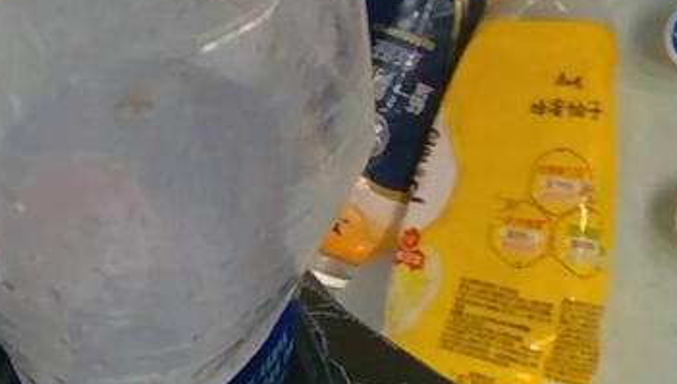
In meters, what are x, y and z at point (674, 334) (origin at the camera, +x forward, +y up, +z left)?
(0.319, -0.050, -0.115)

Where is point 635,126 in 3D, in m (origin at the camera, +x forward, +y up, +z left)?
(0.332, 0.025, -0.107)

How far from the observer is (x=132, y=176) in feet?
0.22

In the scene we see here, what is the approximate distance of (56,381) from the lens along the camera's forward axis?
80mm

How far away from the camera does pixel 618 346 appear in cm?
32.8

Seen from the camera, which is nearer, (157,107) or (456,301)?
(157,107)

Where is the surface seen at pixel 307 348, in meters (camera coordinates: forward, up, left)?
(0.096, -0.018, 0.004)

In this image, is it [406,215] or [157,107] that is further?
[406,215]

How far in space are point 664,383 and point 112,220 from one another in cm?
28.9

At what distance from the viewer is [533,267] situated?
0.30m

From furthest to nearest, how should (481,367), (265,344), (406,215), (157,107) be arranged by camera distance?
(406,215) > (481,367) > (265,344) > (157,107)

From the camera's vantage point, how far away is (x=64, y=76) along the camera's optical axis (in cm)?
6.5

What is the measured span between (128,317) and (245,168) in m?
0.02

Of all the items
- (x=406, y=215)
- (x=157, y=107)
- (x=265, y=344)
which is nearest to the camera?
(x=157, y=107)

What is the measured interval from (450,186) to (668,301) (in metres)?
0.09

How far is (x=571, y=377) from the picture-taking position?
298 mm

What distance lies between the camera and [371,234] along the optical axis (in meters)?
0.34

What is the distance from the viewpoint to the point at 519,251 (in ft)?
0.99

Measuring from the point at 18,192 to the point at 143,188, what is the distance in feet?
0.04

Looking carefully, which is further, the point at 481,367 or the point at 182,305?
the point at 481,367

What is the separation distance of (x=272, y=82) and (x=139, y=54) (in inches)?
0.48

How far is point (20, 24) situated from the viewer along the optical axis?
0.07 metres
